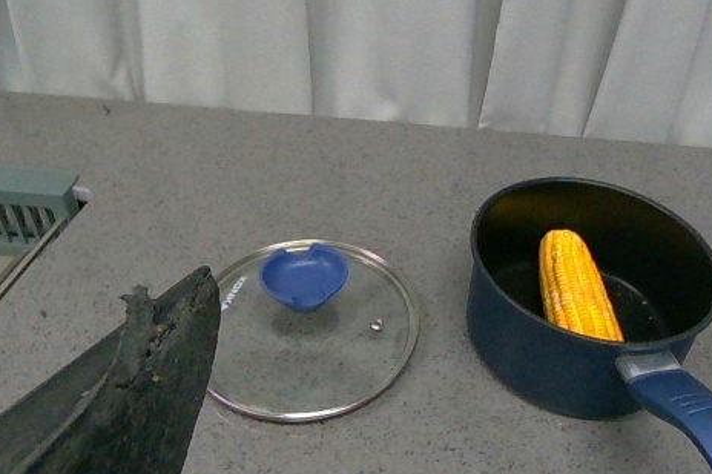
(1) how much further forward from fingertips to the corn
Solution: about 25.0 cm
(2) What move in the plane at right angles to the fingers makes the tool tip face the corn head-on?
Solution: right 10.1 cm; down 21.4 cm
(3) Going 60 cm along the direction the fingers point: short of the pot seen at (662, 272) still?
Solution: no
(4) How far should you strafe to line up with the pot seen at (662, 272)?
Solution: right 18.3 cm
